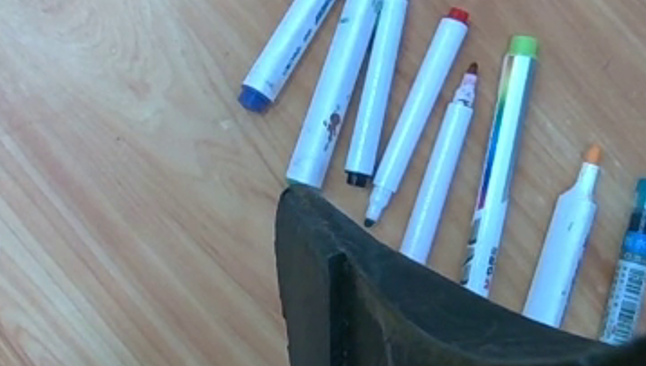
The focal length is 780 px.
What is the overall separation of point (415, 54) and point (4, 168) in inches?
6.44

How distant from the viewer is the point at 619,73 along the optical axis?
0.30 m

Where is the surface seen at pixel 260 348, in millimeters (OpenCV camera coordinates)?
(-24, 61, 295)

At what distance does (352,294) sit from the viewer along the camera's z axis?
9.4cm

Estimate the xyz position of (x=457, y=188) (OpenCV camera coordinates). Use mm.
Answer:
(47, 1, 299)

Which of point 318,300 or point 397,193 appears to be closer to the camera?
point 318,300

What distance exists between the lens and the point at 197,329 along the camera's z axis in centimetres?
29.3

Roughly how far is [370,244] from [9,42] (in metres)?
0.23

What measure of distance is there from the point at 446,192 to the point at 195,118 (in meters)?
0.10

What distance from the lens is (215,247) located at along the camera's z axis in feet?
0.96

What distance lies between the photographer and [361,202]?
0.30 m

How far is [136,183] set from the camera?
291mm

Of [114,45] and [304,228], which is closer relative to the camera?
[304,228]

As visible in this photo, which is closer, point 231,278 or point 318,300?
point 318,300

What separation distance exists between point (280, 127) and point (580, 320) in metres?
0.13

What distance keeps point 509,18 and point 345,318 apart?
22.9 centimetres

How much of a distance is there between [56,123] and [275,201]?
0.294 ft

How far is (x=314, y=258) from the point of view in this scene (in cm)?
11.1

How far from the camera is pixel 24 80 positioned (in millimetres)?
288

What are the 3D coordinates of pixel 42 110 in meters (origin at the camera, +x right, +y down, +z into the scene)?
(-0.109, -0.028, 0.288)

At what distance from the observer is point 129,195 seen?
11.45 inches
